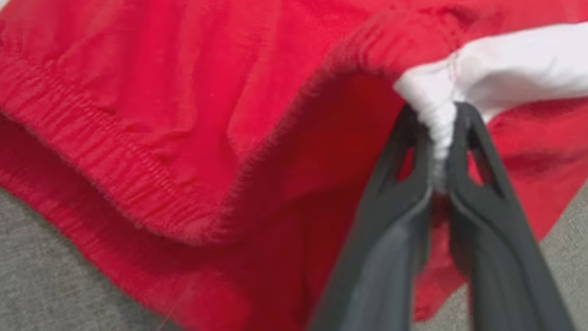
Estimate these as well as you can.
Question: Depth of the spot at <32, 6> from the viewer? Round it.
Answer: Roughly 18 centimetres

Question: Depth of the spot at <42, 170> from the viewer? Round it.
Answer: Roughly 17 centimetres

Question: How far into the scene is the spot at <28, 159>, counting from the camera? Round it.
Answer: Roughly 17 centimetres

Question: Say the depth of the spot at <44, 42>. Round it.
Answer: Roughly 18 centimetres

